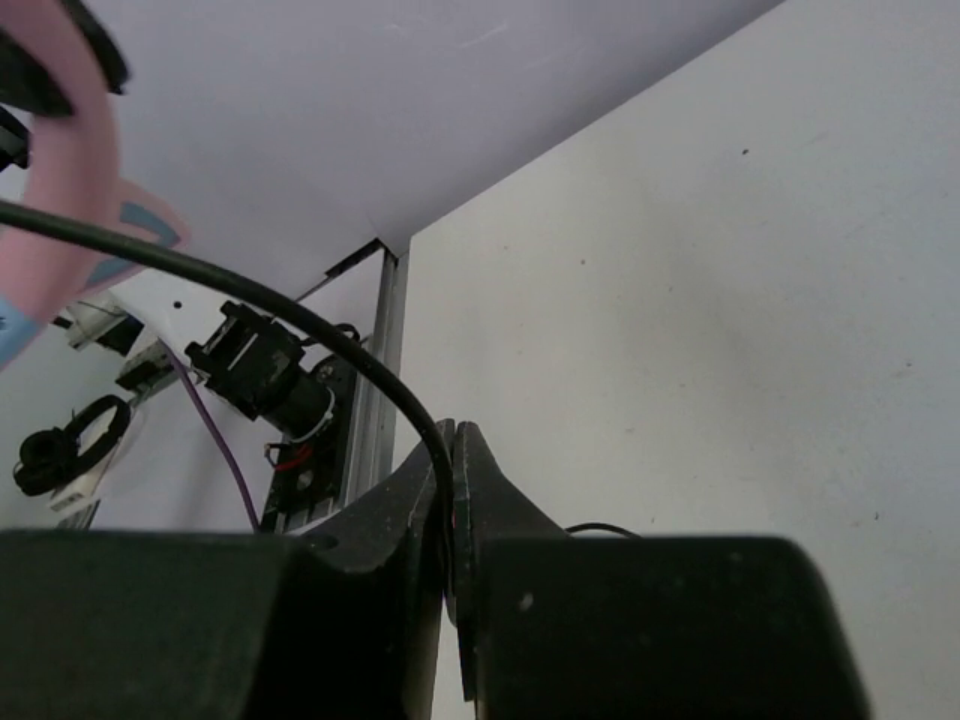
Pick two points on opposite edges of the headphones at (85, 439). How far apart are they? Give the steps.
True size ≈ 19.3 cm
Opposite edges: (14, 478), (129, 416)
Apparent size = sqrt((129 - 14)^2 + (478 - 416)^2) = 131 px
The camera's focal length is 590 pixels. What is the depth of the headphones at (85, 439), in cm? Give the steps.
Depth = focal length * true size / apparent size = 590 * 19.3 / 131 = 86.9 cm
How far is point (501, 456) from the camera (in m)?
0.44
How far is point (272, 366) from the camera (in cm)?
52.4
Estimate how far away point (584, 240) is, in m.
0.55
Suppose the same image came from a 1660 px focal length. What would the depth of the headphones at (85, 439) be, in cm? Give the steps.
Depth = focal length * true size / apparent size = 1660 * 19.3 / 131 = 244.6 cm
